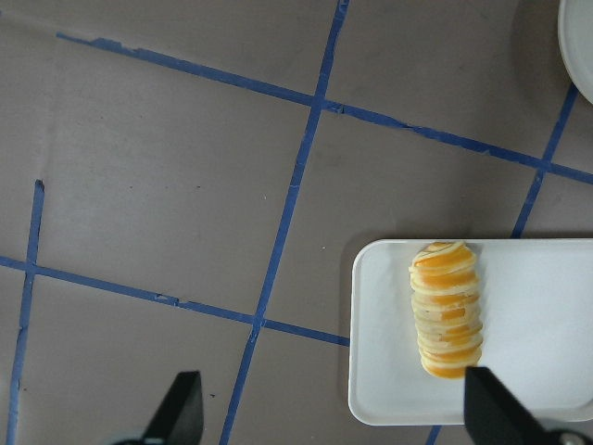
What forward distance along the approach axis separates the fingertips from the plate at pixel [536, 298] in millimeters? Number only.
298

In the photo, does the plate at pixel [536, 298] appear to the left of the hand? Write 1 for yes and 0 for no.
0

